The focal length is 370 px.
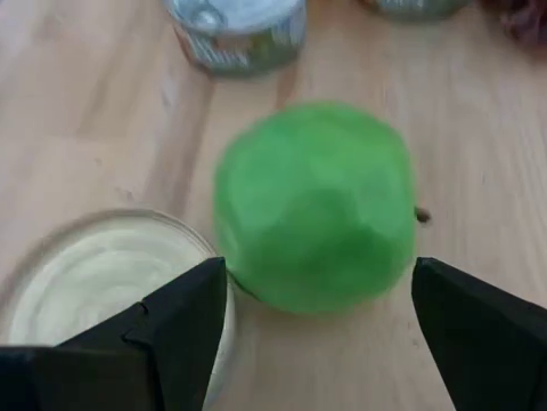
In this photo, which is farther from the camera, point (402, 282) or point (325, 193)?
point (402, 282)

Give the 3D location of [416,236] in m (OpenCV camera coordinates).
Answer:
(0.069, 0.015, 0.175)

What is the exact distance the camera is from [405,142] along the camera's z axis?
19.9cm

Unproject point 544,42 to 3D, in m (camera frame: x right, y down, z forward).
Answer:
(0.159, -0.095, 0.211)

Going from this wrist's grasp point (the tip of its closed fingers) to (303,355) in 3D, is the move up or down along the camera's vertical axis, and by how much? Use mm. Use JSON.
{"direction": "down", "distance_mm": 45}

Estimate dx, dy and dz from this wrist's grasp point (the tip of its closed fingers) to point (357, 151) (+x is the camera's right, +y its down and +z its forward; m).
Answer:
(0.014, -0.036, 0.008)

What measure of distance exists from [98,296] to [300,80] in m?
0.161

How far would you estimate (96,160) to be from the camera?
0.207m

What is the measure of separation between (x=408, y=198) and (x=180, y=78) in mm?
168

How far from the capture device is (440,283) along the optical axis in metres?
0.087

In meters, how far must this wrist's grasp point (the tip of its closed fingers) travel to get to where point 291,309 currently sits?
0.023

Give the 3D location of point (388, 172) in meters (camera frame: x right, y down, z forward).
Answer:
(0.037, -0.010, 0.117)

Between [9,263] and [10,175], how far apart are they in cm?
5.3

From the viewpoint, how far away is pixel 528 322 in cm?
6.4

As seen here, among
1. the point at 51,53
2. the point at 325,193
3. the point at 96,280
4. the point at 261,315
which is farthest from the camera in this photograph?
the point at 51,53

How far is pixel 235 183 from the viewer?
0.397 ft

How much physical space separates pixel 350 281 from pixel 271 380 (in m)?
0.065

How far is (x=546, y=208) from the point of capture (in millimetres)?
177

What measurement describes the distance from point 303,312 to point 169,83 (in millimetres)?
170

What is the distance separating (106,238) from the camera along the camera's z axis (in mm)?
140

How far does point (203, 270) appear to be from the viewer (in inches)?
3.70

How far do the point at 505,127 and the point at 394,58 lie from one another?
7.6 cm

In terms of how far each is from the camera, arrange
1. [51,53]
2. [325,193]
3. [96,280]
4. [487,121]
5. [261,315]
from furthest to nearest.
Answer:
[51,53] → [487,121] → [261,315] → [96,280] → [325,193]

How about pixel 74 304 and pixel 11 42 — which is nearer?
pixel 74 304

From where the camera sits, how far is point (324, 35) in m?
0.238

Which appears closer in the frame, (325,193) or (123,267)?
(325,193)

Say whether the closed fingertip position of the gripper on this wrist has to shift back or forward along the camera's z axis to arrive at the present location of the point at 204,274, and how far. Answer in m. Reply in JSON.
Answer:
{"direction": "back", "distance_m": 0.018}
